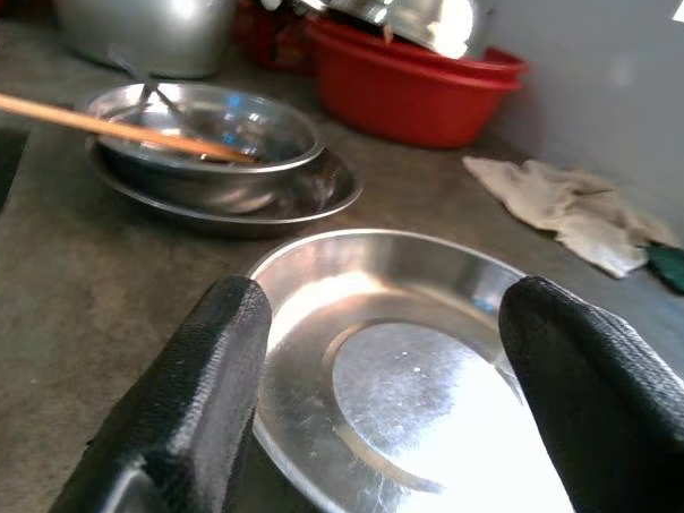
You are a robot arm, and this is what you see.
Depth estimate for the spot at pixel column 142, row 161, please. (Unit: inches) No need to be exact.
10
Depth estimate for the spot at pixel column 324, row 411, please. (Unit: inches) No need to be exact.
8
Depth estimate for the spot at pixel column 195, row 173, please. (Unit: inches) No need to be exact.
10
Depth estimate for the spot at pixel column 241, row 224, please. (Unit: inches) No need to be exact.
10
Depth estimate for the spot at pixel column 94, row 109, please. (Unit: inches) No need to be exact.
12
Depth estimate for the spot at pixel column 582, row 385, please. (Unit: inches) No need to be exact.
3
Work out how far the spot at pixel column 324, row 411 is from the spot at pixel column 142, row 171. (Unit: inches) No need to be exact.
7
